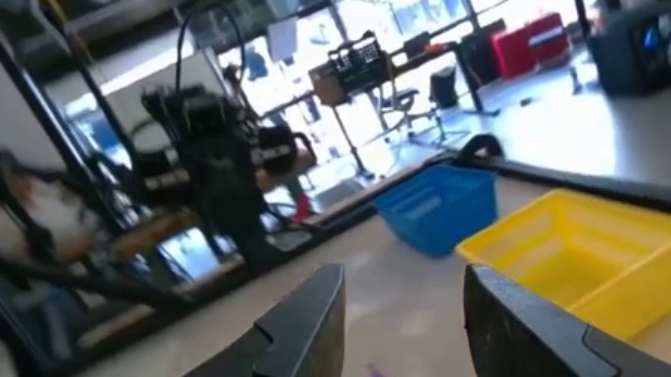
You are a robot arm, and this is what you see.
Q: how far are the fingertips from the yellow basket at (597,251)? 13.6 inches.
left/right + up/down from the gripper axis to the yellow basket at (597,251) Right: 7.1 inches; down: 4.7 inches.
